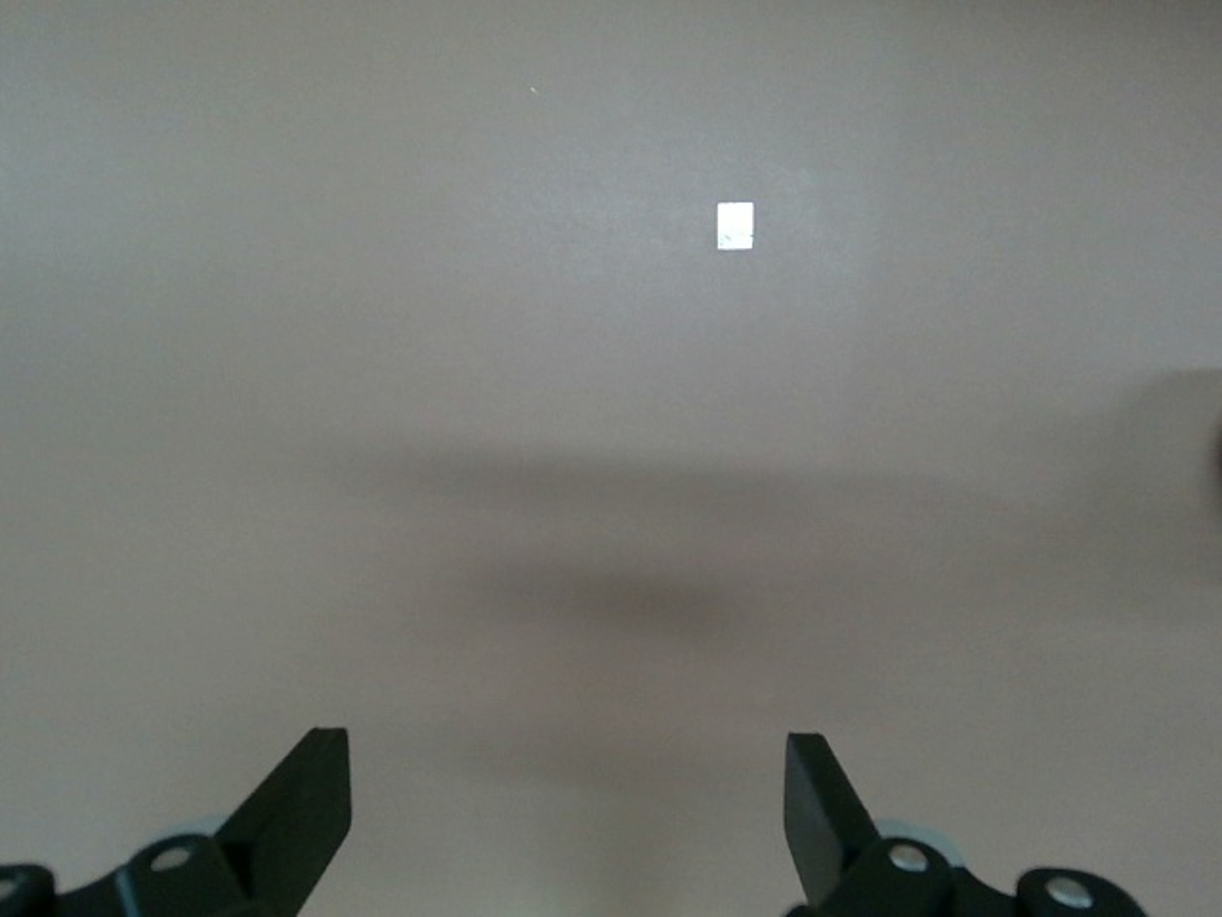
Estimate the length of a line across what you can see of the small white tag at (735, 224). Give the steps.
Physical span ≈ 3.1 cm
Opposite edges: (735, 203), (735, 251)
Span in pixels = 251 - 203 = 48 px
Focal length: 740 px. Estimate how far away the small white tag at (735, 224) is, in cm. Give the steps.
Distance = focal length · physical span / span in pixels = 740 · 3.1 / 48 = 47.8 cm
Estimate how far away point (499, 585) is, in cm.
55.9
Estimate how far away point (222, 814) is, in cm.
60.8
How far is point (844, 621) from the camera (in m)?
0.55
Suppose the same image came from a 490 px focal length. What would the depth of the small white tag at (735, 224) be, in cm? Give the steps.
Distance = focal length · physical span / span in pixels = 490 · 3.1 / 48 = 31.6 cm
